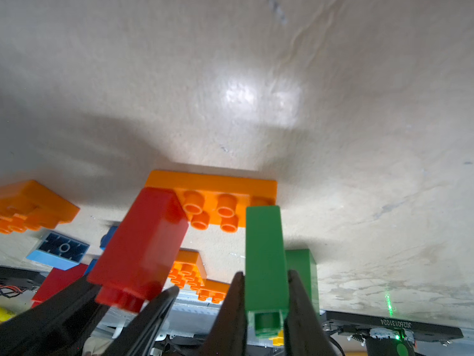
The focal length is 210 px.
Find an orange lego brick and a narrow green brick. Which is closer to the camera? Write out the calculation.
Orange lego brick: at (215, 198), depth ≈ 10.4 cm
Narrow green brick: at (267, 294), depth ≈ 7.2 cm
Comparison: 7.2 < 10.4
Closer to the camera: narrow green brick
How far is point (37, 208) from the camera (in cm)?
13.0
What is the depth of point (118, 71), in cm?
7.2
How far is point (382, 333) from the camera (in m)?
0.299
